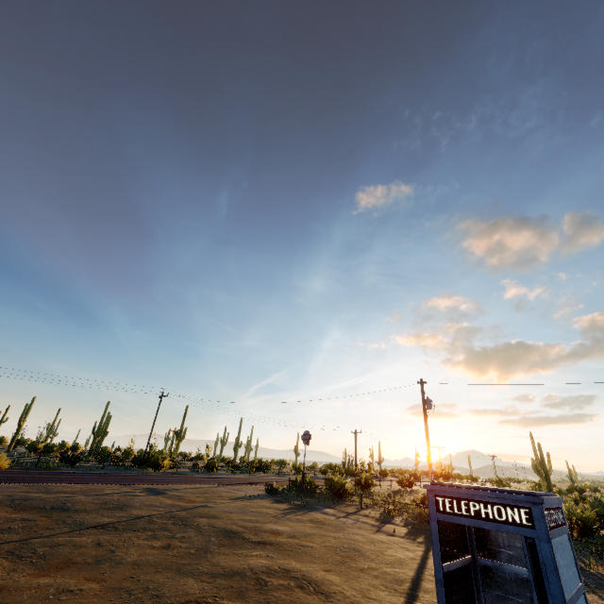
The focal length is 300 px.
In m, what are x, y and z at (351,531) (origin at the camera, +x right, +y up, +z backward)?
(2.22, -10.28, -13.51)

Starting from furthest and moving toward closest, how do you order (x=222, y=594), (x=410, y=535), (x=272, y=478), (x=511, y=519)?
(x=272, y=478) → (x=410, y=535) → (x=222, y=594) → (x=511, y=519)

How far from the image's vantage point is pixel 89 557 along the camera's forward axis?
324 inches

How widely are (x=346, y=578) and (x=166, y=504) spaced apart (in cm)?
1096

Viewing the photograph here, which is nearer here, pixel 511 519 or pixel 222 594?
pixel 511 519

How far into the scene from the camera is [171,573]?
25.0 ft

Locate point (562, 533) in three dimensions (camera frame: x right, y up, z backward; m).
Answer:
(2.39, -2.13, -2.77)

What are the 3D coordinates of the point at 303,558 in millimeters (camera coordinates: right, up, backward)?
(45, -8100, -9547)

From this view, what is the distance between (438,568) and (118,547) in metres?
10.3

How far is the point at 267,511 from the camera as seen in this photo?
1561 centimetres

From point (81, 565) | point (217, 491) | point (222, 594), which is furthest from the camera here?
point (217, 491)

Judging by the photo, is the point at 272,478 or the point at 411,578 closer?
the point at 411,578

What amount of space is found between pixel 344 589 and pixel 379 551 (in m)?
4.31

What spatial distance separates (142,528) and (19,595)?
5743 millimetres

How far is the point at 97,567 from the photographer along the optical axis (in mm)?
7641

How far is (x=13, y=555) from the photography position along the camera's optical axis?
311 inches

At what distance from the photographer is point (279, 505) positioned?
18234mm

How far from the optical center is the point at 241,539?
10.8 m

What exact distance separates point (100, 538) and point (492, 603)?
1150cm

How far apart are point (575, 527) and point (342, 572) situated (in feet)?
55.5

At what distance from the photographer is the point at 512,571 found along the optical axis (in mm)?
3164

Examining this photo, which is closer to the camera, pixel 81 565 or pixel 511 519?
pixel 511 519

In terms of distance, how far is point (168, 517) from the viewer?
12859 millimetres
